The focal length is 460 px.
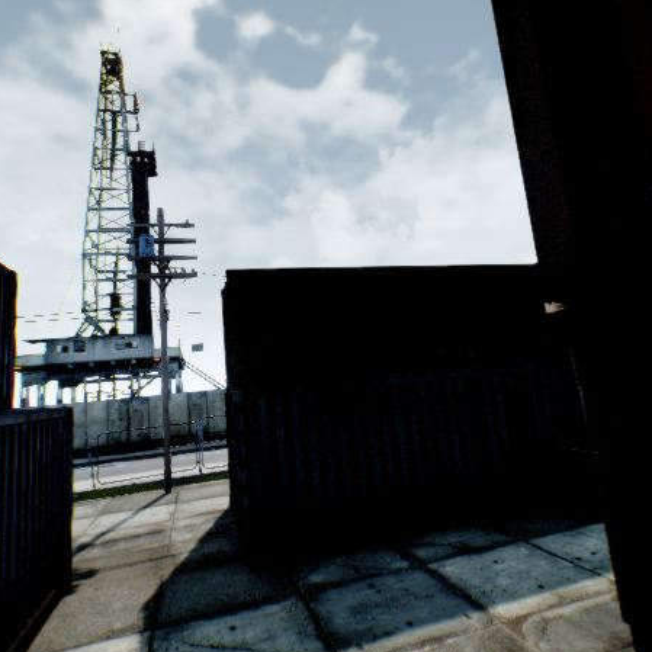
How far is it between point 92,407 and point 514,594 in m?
30.0

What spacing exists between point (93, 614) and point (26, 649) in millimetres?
944

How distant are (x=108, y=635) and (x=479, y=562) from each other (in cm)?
535

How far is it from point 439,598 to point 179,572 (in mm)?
4593

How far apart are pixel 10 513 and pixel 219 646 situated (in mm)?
3045

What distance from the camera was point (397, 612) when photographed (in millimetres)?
6164

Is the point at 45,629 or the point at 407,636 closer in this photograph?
the point at 407,636

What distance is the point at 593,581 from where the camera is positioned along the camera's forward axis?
250 inches

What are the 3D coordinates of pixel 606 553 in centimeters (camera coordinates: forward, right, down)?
(716, 430, 346)

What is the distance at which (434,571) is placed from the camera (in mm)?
7264

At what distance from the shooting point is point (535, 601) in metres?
6.00

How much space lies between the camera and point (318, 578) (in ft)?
24.6

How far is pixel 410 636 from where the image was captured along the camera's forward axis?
5.56 meters

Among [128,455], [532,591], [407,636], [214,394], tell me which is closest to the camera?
[407,636]

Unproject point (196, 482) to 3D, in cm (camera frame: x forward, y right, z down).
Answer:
(1733, -462, 559)

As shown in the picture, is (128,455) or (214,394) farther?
(214,394)

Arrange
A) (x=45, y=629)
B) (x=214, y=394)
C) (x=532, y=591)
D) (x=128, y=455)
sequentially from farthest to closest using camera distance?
(x=214, y=394)
(x=128, y=455)
(x=45, y=629)
(x=532, y=591)

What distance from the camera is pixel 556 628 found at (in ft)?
17.6

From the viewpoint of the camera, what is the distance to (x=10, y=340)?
9.99m

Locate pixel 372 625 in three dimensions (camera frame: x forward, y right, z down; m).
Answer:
(5.91, 0.58, 3.64)

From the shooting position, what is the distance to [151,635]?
633 cm

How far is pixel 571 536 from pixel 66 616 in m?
8.06

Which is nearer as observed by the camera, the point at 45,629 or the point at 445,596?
the point at 445,596
